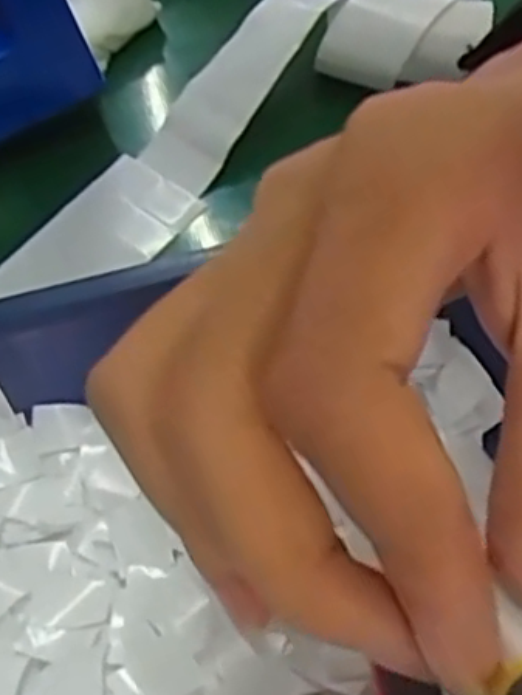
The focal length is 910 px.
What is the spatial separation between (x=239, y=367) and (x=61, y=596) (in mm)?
126

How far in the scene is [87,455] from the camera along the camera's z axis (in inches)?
10.08

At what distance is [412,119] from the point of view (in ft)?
0.450

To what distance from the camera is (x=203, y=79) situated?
1.092 feet

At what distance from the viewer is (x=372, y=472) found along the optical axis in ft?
0.404

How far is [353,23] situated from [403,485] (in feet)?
0.793

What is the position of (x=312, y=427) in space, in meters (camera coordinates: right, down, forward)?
(0.007, 0.011, 0.124)

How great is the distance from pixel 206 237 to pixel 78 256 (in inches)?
1.76

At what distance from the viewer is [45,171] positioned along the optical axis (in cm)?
33.9

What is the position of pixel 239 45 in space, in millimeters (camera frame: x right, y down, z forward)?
(-8, -109, 333)

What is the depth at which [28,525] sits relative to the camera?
0.818ft

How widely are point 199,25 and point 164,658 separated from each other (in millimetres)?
271

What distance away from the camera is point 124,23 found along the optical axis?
1.182 ft

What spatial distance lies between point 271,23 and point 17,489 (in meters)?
0.188

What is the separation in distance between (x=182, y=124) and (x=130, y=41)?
0.059 metres

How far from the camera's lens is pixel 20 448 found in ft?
0.859

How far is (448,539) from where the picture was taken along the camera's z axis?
0.122 metres

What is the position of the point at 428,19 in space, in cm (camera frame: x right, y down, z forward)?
(5.7, -11.3, 32.2)
